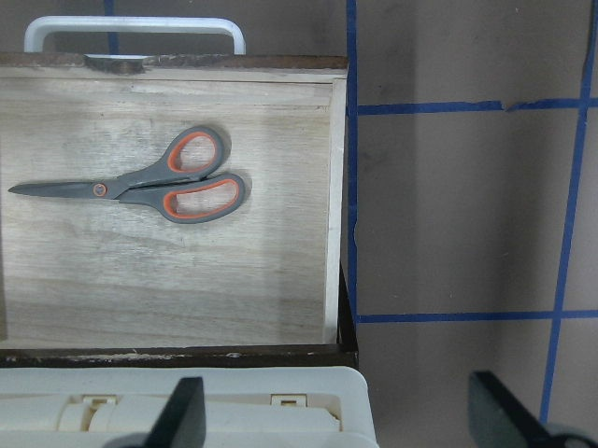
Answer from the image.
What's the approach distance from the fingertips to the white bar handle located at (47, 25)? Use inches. 7.0 inches
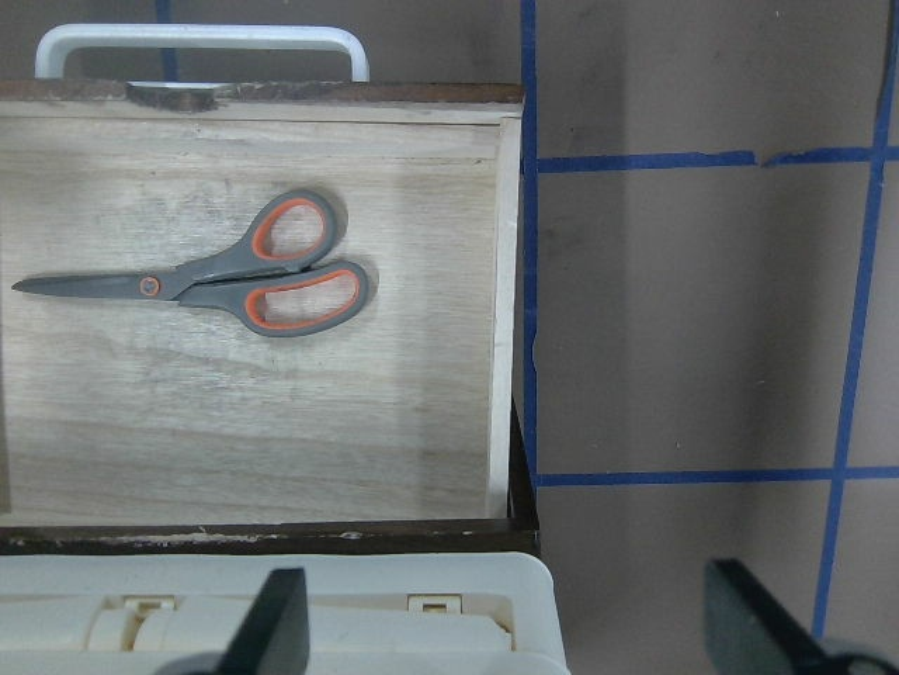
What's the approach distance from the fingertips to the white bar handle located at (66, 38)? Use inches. 6.9 inches
